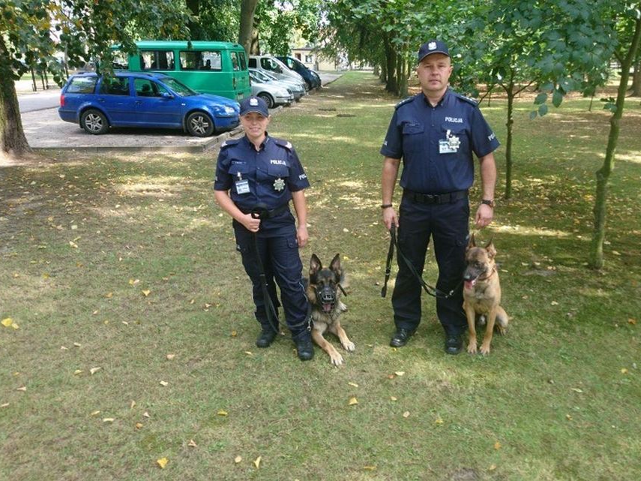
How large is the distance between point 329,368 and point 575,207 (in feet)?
18.8

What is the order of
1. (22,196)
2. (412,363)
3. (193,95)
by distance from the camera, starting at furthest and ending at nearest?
(193,95), (22,196), (412,363)

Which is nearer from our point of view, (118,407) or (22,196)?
(118,407)

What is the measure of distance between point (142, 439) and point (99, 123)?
1308 cm

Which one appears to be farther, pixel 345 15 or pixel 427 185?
pixel 345 15

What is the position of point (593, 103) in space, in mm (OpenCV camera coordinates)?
(12133, -6104, 22763)

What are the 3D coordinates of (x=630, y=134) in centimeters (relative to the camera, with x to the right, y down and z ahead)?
(884, -302, 1455)

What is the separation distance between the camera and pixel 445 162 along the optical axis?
362cm

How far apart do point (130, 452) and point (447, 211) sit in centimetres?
253

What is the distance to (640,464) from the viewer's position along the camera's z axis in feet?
9.39

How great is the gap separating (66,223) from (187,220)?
5.11 feet

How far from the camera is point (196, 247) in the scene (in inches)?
257

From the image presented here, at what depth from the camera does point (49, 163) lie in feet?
35.9

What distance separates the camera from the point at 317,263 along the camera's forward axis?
4099 millimetres

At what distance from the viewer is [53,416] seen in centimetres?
349

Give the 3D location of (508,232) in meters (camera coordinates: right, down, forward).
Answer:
(2.51, -0.11, 6.92)

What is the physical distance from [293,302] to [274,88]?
19.6 m

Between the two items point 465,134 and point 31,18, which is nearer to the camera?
point 465,134

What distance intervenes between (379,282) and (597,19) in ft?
10.0

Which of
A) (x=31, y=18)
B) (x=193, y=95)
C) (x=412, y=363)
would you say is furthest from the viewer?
(x=193, y=95)

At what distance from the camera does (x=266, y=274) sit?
4144 millimetres

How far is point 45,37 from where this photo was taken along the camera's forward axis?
6.80 m

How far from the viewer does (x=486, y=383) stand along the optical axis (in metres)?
3.69
